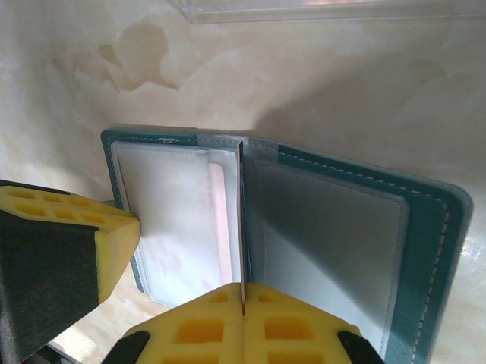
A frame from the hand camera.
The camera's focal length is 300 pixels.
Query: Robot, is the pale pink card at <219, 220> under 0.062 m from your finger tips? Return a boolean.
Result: True
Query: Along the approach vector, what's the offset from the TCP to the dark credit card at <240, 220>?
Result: 3.6 cm.
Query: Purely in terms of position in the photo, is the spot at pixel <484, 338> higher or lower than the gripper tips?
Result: Lower.
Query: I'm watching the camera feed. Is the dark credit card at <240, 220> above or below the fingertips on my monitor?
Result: Above.
